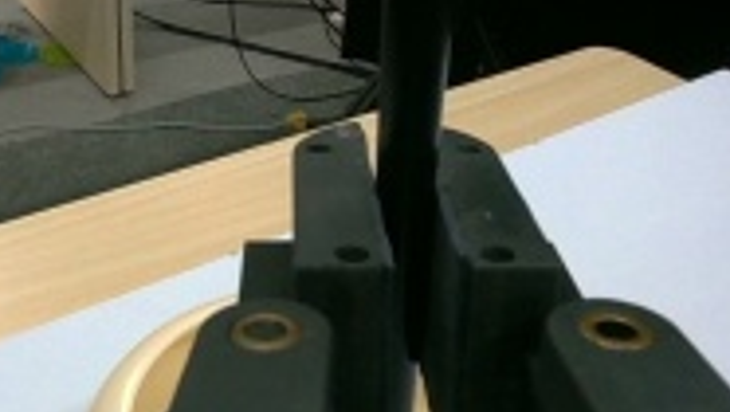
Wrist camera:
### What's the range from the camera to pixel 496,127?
54.0 cm

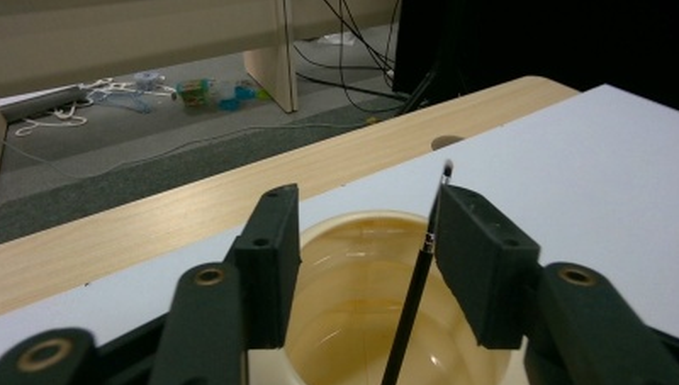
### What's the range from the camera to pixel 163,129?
170.4 cm

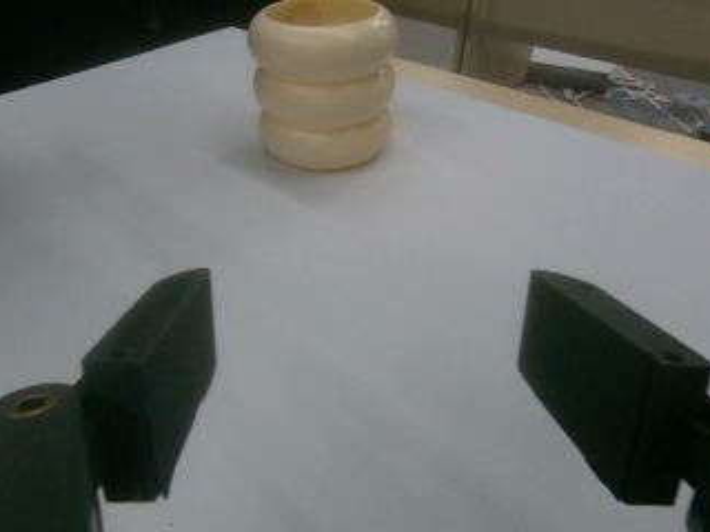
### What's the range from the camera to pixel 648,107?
211.5 cm

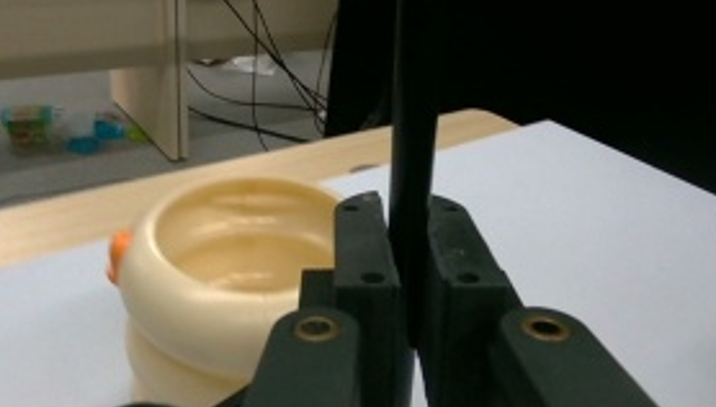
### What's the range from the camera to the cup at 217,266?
25.3 cm

